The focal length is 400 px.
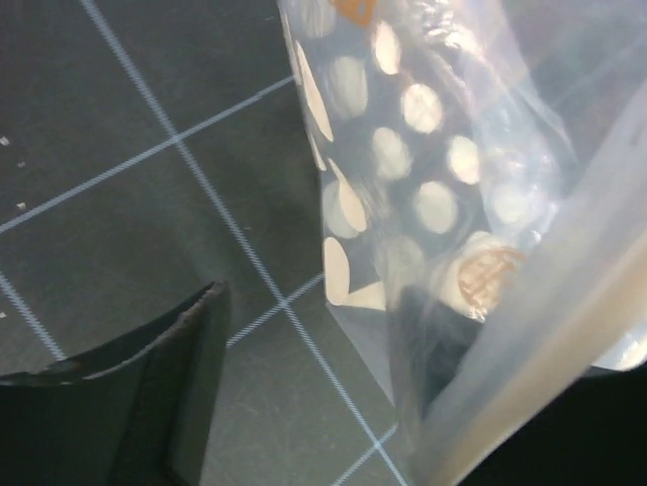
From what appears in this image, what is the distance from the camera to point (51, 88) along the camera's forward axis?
7.60 inches

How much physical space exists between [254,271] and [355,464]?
0.13 metres

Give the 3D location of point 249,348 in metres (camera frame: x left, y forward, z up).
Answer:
(0.042, 0.221, -0.058)

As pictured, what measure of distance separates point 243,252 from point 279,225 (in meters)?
0.03

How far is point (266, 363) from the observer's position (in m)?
0.22

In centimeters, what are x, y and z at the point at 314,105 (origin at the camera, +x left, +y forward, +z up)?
(0.6, 23.7, 8.3)

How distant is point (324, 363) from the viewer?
23.7 cm

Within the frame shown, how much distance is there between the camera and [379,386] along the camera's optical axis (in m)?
0.25

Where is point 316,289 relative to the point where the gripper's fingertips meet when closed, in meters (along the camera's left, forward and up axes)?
(0.001, 0.088, -0.008)

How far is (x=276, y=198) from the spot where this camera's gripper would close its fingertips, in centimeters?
9.7

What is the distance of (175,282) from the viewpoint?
20.9 centimetres

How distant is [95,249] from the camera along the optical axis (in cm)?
19.6

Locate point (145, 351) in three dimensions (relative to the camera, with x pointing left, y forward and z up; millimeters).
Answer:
(38, 83, -22)

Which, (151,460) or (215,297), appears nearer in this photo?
(151,460)

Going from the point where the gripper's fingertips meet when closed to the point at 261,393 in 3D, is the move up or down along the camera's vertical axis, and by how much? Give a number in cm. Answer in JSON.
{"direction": "down", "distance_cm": 6.5}

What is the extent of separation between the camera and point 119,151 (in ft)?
0.67

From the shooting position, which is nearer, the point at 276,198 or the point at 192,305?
the point at 192,305

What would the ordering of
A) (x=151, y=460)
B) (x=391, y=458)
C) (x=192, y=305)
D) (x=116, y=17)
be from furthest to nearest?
1. (x=391, y=458)
2. (x=116, y=17)
3. (x=192, y=305)
4. (x=151, y=460)

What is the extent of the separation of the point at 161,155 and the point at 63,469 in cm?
17.9

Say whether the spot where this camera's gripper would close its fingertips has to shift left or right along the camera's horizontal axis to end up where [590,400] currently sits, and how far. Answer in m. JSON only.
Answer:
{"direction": "right", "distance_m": 0.036}

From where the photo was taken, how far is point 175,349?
0.09m

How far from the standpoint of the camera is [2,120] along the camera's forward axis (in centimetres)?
18.5

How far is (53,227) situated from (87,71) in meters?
0.08

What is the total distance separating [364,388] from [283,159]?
148mm

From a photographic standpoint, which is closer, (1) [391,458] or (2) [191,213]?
(2) [191,213]

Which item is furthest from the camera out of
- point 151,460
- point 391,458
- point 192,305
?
point 391,458

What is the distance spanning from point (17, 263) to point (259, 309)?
11.8 centimetres
